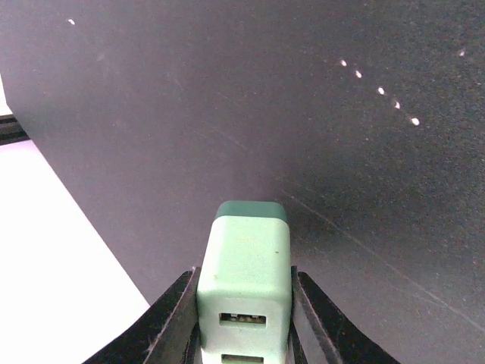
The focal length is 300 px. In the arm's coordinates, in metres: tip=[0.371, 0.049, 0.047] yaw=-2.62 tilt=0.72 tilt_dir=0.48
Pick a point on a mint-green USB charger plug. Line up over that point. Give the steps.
Mint-green USB charger plug: pixel (244, 274)
Spot straight below the gripper: (245, 287)
Error right in the image ~ 0.007 m
Error up in the image ~ 0.014 m
Image right, in the arm's axes = (cos(yaw), sin(yaw)) = (cos(-2.62), sin(-2.62)) = (-0.867, -0.498)
Image up, in the arm's axes = (-sin(yaw), cos(yaw)) = (0.498, -0.867)
Move = error right * image right + error up * image up = 0.007 * (-0.867, -0.498) + 0.014 * (0.498, -0.867) = (0.001, -0.016) m
New position = tip + move = (0.371, 0.049) + (0.001, -0.016) = (0.372, 0.033) m
Distance to move = sqrt(0.001**2 + (-0.016)**2) = 0.016 m
Lined up already (within 0.02 m)? 0.016 < 0.02, so yes
